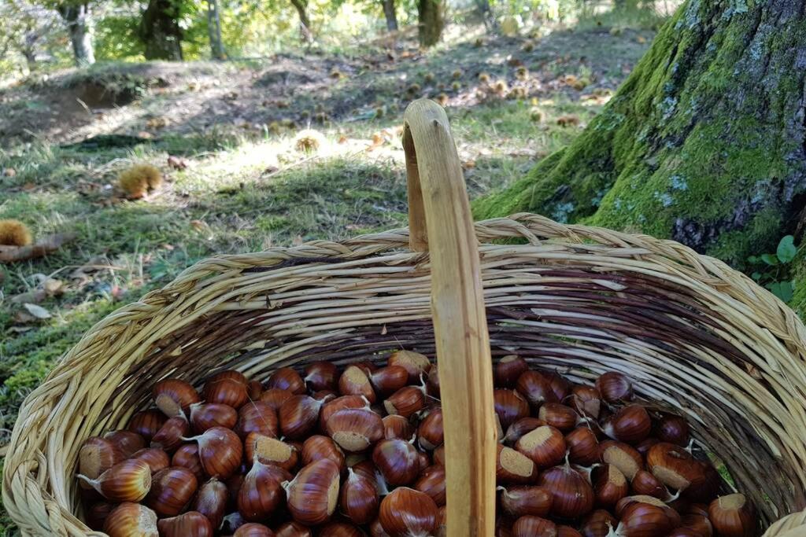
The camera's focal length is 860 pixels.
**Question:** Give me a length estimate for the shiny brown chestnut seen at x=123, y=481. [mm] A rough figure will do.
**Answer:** 36 mm

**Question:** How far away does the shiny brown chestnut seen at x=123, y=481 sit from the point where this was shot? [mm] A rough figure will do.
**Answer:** 432 mm

